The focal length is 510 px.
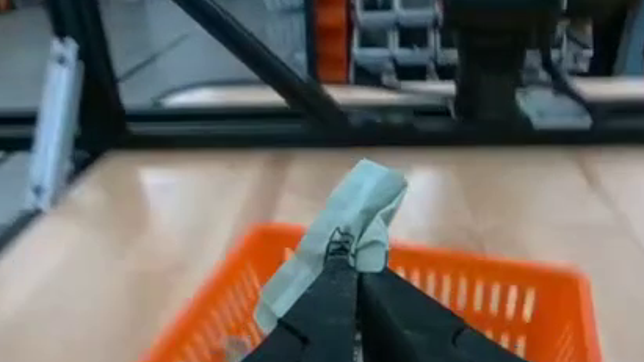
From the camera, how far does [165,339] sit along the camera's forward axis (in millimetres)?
185

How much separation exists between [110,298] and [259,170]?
0.179 meters

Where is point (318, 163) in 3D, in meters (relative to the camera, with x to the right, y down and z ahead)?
(-0.003, -0.015, 0.441)

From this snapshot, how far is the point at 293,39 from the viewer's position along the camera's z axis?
7.676 ft

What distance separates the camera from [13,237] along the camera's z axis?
0.360 meters

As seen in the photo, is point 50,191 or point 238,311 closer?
point 238,311

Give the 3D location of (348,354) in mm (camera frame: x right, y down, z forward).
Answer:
(3, 23, 65)

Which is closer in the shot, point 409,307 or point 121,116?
point 409,307

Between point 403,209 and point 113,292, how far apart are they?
203mm

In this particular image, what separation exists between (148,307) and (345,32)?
80.71 inches

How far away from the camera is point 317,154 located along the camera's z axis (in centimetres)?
45.7

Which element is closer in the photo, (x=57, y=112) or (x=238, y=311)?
(x=238, y=311)

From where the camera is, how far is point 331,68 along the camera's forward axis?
7.570 feet

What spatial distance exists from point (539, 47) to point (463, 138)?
95mm

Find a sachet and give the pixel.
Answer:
(351, 228)

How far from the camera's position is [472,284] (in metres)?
0.224

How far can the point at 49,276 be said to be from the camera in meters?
0.316

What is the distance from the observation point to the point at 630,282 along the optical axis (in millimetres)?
288
